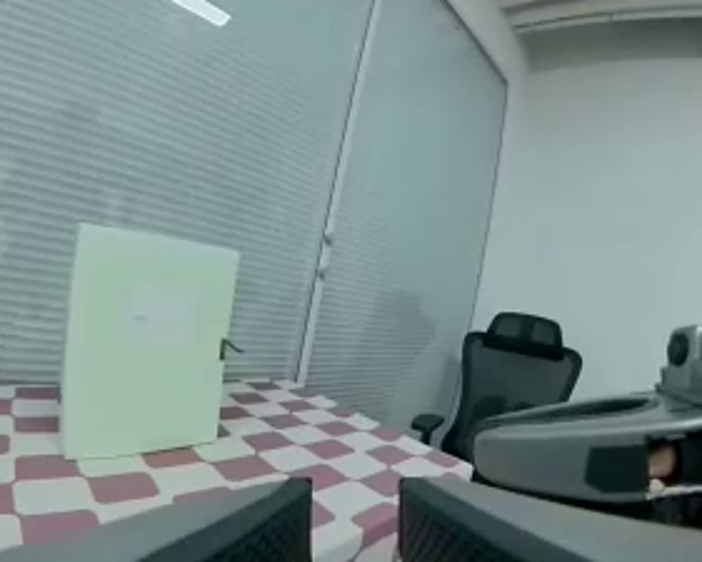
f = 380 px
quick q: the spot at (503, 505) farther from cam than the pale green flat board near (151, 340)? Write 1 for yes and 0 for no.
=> 0
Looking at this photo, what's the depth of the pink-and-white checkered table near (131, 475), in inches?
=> Close to 17.0 in.
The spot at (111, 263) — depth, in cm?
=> 45.1 cm or so.
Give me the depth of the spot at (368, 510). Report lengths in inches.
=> Depth: 18.7 in.
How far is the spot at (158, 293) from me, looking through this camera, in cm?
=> Roughly 50.3 cm.
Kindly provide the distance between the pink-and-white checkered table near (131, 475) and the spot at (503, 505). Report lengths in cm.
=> Around 52.6 cm.
